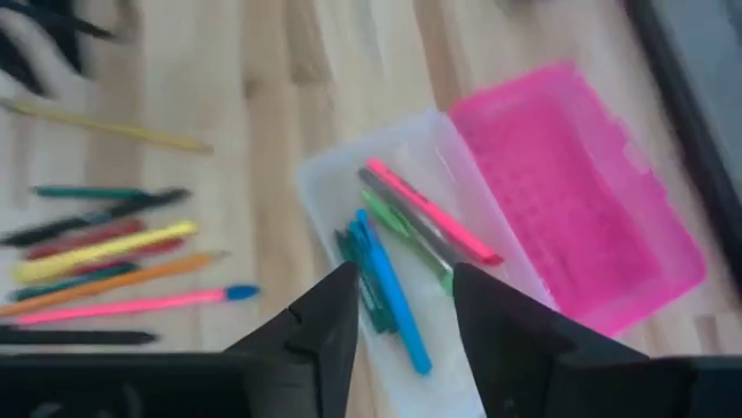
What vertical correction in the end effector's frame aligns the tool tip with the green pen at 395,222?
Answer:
down 6.2 cm
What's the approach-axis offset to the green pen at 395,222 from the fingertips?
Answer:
19.2 cm
